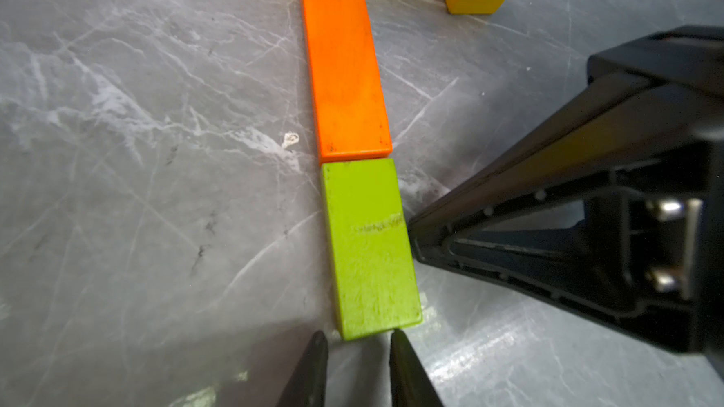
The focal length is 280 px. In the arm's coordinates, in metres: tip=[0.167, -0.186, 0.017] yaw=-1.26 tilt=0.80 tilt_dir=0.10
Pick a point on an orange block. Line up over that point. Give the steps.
Orange block: pixel (351, 118)
Spot straight below the gripper: (357, 340)
Gap right in the image ≈ -0.006 m
Gap up in the image ≈ 0.077 m
Image right, in the arm's axes = (cos(yaw), sin(yaw)) = (cos(-1.26), sin(-1.26)) = (0.306, -0.952)
Image up, in the arm's axes = (-sin(yaw), cos(yaw)) = (0.952, 0.306)
Move = gap right · image right + gap up · image up = -0.006 · (0.306, -0.952) + 0.077 · (0.952, 0.306) = (0.071, 0.029) m
Goal = tip + move = (0.167, -0.186) + (0.071, 0.029) = (0.238, -0.157) m
Distance to move = √(0.071² + 0.029²) = 0.077 m
Lined up before the move (within 0.02 m)? 0.077 ≥ 0.02, so no
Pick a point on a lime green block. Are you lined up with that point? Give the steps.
Lime green block: pixel (378, 302)
Spot straight below the gripper: (357, 340)
Gap right in the image ≈ 0.005 m
Gap up in the image ≈ 0.013 m
Image right, in the arm's axes = (cos(yaw), sin(yaw)) = (cos(-1.26), sin(-1.26)) = (0.306, -0.952)
Image up, in the arm's axes = (-sin(yaw), cos(yaw)) = (0.952, 0.306)
Move = gap right · image right + gap up · image up = 0.005 · (0.306, -0.952) + 0.013 · (0.952, 0.306) = (0.014, -0.001) m
Goal = tip + move = (0.167, -0.186) + (0.014, -0.001) = (0.181, -0.187) m
Distance to move = √(0.014² + (-0.001)²) = 0.014 m
Lined up (within 0.02 m)? 0.014 < 0.02, so yes
